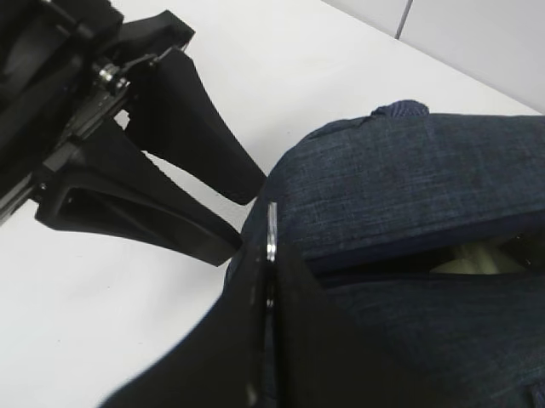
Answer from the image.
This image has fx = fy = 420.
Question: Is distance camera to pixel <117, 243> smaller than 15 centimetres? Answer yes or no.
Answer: no

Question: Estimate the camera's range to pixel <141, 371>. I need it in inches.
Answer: Depth: 12.1 inches.

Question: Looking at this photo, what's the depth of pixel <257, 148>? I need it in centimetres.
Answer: About 45.1 centimetres.

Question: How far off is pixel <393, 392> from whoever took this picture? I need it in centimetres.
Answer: About 5.8 centimetres.

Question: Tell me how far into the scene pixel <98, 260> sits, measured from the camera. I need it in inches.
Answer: Approximately 14.2 inches.

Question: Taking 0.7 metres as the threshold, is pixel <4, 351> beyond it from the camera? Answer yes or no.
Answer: no

